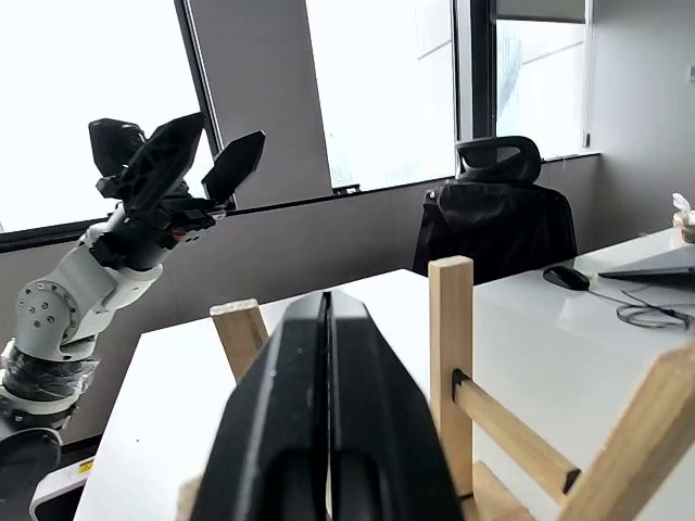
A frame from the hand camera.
Operator: Let me know the depth of the spot at pixel (429, 227). [inches] No need to be exact. Answer in JSON.
Robot: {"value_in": 47}
Operator: The spot at pixel (603, 322) or the spot at pixel (105, 480): which one is farther away from the camera? Answer in JSON.
Robot: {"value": "spot at pixel (603, 322)"}
Operator: please estimate depth for the spot at pixel (133, 462)
[inches] No need to be exact. Answer in JSON.
Robot: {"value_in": 17}
Operator: Calculate the distance from the spot at pixel (166, 220) to the spot at pixel (43, 284). [inches] No need to be exact. Answer in JSON.
Robot: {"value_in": 5}
Operator: Tell me whether the spot at pixel (133, 436) is closer to the camera than the spot at pixel (166, 220). Answer in JSON.
Robot: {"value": false}
Operator: Depth reading at the spot at pixel (43, 284) (inches)? No need to be exact. Answer in JSON.
Robot: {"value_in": 10}
